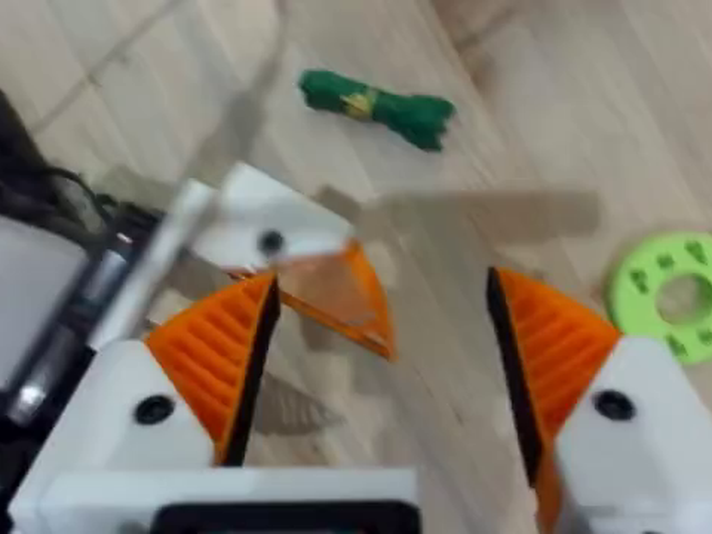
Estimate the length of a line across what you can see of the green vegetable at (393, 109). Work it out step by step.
True span ≈ 10.0 cm
Edge pixels: (298, 77), (446, 128)
Span in pixels = √((446 − 298)² + (128 − 77)²) = 157 px
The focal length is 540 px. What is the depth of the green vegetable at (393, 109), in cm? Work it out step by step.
Depth = focal length × true span ÷ span in pixels = 540 × 10.0 ÷ 157 = 34.4 cm
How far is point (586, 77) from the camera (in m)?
0.358
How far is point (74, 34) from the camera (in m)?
0.382
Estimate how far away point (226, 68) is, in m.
0.375
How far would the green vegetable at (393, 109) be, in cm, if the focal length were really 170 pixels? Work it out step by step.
Depth = focal length × true span ÷ span in pixels = 170 × 10.0 ÷ 157 = 10.8 cm
